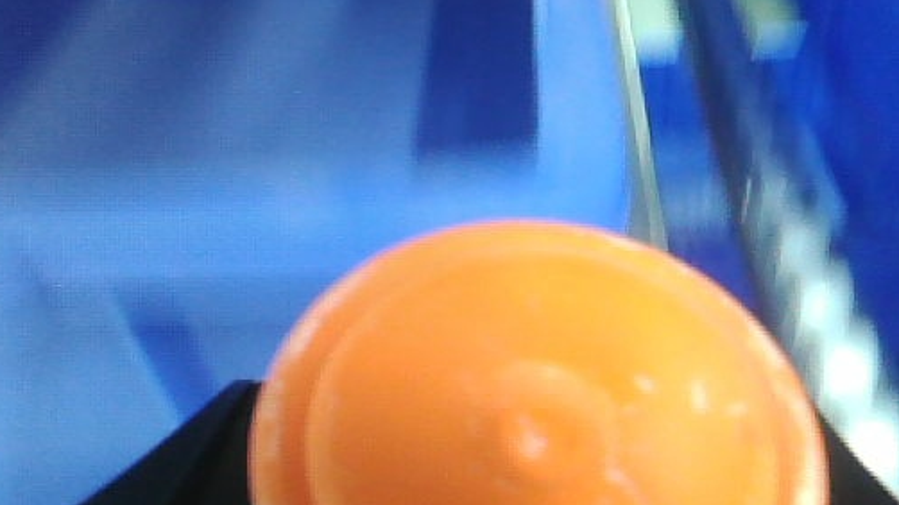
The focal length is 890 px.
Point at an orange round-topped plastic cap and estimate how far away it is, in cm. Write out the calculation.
Pixel: (532, 441)
Endpoints: (251, 436), (819, 436)
Size in the image = 819 - 251 = 568 px
Real size ≈ 5.2 cm
Distance from the camera = focal length · real size / size in the image = 890 · 5.2 / 568 = 8.1 cm
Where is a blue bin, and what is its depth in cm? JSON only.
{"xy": [271, 38], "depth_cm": 53.3}
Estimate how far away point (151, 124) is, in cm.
47.8
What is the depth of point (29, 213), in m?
0.180
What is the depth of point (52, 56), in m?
0.527
